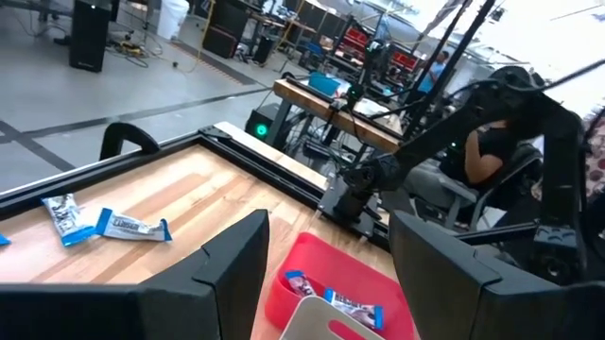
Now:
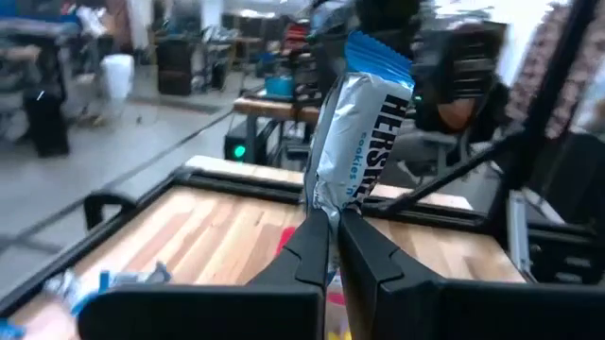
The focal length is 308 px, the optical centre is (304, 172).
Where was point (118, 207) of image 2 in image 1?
[138, 147]
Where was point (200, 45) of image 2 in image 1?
[256, 15]
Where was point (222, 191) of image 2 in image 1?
[242, 167]
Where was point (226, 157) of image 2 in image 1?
[246, 130]
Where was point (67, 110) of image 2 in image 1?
[113, 30]
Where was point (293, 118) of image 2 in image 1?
[326, 118]
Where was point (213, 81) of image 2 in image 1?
[256, 54]
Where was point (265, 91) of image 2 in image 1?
[307, 82]
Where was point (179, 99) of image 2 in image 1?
[218, 59]
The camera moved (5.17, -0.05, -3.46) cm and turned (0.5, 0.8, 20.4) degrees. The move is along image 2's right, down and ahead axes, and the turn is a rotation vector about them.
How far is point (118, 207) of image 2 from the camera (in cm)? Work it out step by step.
Match in image 1: (138, 147)
Lens distortion: small
Corrected for the turn = (138, 147) rotated by (-0.5, -0.8, -20.4) degrees = (135, 210)
Shift in x = 135 − 118 = 17 px
Pixels from centre = 135 − 304 = -169 px
Depth = (focal length × move right − pixels from centre × move ahead) ÷ shift = (308 × 5.17 − (-169) × (-3.46)) ÷ 17 = (1592.36 − 584.74) ÷ 17 = 1007.62 ÷ 17 = 59.3 cm
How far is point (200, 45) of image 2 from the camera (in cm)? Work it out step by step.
Match in image 1: (256, 15)
Lens distortion: small
Corrected for the turn = (256, 15) rotated by (-0.5, -0.8, -20.4) degrees = (201, 45)
Shift in x = 201 − 200 = 1 px, too small to triangulate
Depth ≈ 501.5 cm
